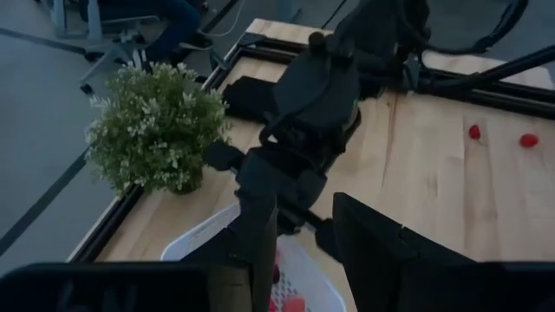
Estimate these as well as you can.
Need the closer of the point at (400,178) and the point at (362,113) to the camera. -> The point at (400,178) is closer.
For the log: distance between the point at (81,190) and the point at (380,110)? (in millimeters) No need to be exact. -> Roughly 1545 mm.
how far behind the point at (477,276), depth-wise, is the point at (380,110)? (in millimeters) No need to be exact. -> Depth difference is 558 mm.
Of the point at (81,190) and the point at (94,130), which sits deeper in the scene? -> The point at (81,190), it's more distant.
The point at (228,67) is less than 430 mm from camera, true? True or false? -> False
